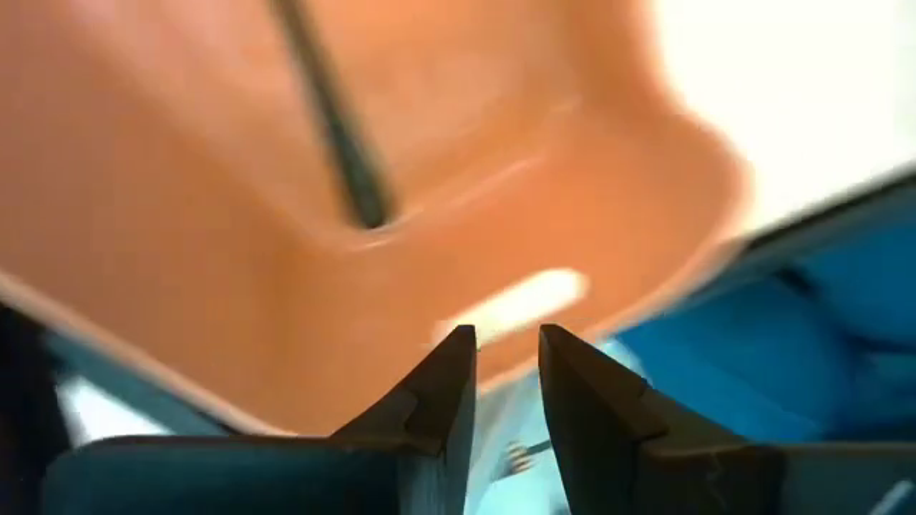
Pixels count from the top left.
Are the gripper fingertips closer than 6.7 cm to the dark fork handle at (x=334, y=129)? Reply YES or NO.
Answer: NO
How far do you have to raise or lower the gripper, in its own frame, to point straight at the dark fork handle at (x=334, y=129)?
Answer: 4.4 cm up
